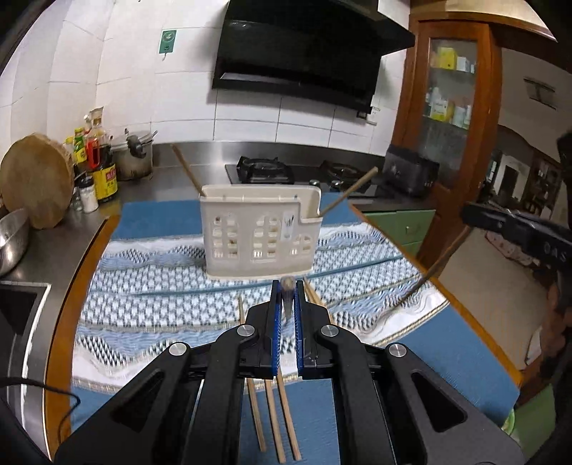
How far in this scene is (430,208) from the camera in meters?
1.059

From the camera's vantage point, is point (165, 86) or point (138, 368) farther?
point (165, 86)

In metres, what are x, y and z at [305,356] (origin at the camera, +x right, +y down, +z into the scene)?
(0.006, 0.044, 0.069)

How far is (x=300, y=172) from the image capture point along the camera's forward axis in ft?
3.483

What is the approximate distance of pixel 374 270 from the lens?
1.427ft

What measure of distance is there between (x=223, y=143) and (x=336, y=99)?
647 millimetres

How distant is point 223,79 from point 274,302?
104.3cm

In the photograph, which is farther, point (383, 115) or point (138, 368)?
point (383, 115)

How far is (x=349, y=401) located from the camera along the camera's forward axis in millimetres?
46

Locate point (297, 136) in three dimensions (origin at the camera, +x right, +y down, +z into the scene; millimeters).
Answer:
(49, -523, 1143)

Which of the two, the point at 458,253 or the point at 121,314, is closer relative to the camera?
the point at 121,314

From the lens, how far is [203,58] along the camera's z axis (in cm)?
74.1

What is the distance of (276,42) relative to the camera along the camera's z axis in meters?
0.743

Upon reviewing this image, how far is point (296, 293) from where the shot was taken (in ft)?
0.368

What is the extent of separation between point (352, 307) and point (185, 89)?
1.093 meters

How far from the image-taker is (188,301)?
305 millimetres

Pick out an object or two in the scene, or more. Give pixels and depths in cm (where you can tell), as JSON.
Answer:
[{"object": "hood", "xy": [304, 50], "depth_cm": 80.6}, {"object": "wall tiles", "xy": [118, 72]}, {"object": "cloth", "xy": [172, 297], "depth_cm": 30.3}, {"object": "loose chopsticks", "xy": [275, 419], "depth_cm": 17.8}, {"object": "white holder", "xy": [259, 234], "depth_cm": 33.0}, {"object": "counter", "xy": [57, 247]}]

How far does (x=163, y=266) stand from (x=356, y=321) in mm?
349
